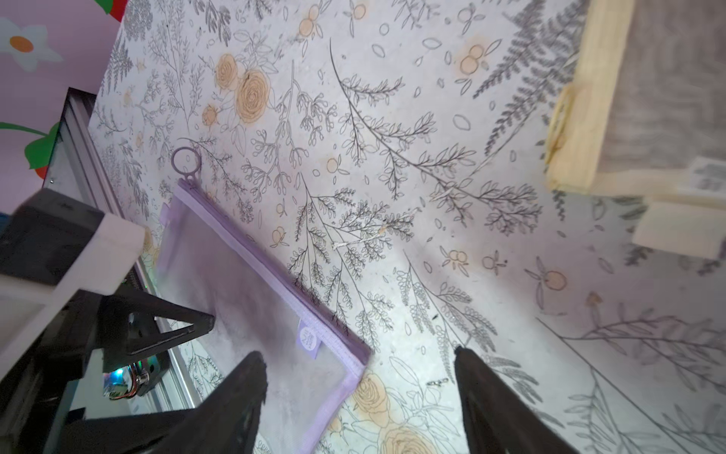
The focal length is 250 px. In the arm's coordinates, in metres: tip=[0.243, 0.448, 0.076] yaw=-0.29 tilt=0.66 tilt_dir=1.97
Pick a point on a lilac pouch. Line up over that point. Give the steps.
Lilac pouch: pixel (217, 276)
Where the gripper would land: (406, 318)
Gap right in the picture ≈ -0.176 m
Gap up in the picture ≈ 0.009 m
Picture right, in the arm's axes = (cos(yaw), sin(yaw)) = (cos(-0.29), sin(-0.29)) = (0.958, -0.286)
Picture up, in the arm's axes = (-sin(yaw), cos(yaw)) = (0.286, 0.958)
Move = gap right * picture right + gap up * picture up = -0.176 * (0.958, -0.286) + 0.009 * (0.286, 0.958) = (-0.166, 0.059) m
Target = tip + move = (0.243, 0.448) + (-0.166, 0.059) = (0.077, 0.507) m
Length of the move = sqrt((-0.166)^2 + 0.059^2) = 0.176 m
Lined up to begin with (within 0.02 m)? 0.176 >= 0.02, so no
